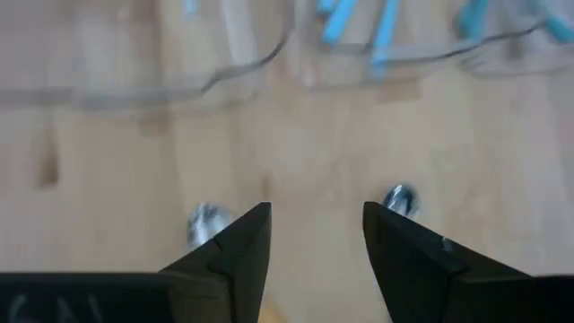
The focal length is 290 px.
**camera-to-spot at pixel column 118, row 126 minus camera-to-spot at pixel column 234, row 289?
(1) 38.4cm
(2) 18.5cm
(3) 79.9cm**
(2) 18.5cm

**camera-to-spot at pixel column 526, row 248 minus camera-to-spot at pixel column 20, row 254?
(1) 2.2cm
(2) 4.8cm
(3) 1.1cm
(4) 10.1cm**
(2) 4.8cm

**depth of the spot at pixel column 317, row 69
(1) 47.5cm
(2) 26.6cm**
(2) 26.6cm

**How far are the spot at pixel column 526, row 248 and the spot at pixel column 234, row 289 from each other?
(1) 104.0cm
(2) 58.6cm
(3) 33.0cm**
(3) 33.0cm

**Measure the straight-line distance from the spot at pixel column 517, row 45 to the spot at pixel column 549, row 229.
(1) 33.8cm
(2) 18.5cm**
(2) 18.5cm

